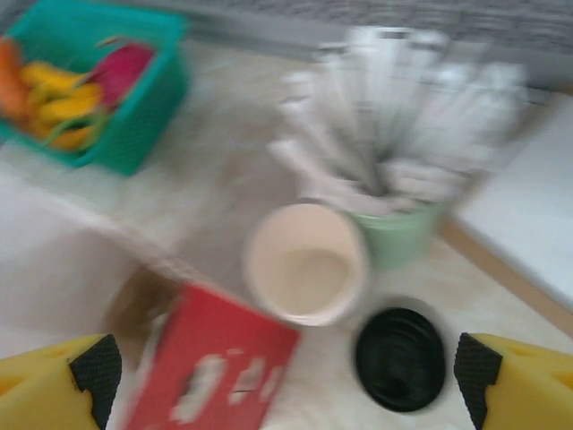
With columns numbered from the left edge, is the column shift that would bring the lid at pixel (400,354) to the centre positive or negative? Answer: negative
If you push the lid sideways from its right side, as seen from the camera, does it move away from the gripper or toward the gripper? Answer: toward the gripper
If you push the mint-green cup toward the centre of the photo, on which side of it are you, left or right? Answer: right
